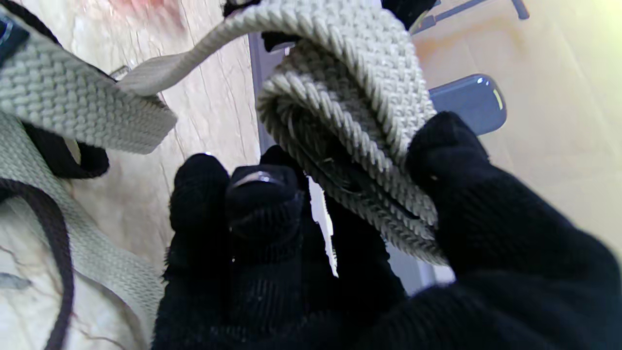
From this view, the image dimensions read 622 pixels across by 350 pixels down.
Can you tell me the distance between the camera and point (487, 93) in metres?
0.347

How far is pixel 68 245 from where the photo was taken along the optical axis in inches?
6.66

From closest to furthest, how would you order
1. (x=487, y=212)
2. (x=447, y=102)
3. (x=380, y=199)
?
1. (x=487, y=212)
2. (x=380, y=199)
3. (x=447, y=102)

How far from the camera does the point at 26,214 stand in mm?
180

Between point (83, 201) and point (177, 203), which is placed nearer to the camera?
point (177, 203)

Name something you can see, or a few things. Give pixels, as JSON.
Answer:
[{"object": "beige belt", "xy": [43, 93]}]

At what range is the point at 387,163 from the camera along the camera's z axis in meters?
0.094

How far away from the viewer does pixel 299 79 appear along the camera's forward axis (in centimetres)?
8.5

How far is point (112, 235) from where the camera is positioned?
23.1cm

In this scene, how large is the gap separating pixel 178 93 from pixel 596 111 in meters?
0.506

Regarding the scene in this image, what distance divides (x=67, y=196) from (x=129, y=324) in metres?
0.120

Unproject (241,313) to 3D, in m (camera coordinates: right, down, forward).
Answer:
(-0.019, 0.037, 0.071)

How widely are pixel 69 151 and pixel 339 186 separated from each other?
0.203 m

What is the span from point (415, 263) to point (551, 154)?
207mm

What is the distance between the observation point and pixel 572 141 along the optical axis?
0.991ft

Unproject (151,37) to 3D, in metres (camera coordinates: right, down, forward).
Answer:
(-0.200, -0.173, 0.330)

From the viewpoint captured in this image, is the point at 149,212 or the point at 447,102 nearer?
the point at 149,212

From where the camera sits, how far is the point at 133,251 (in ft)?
0.804
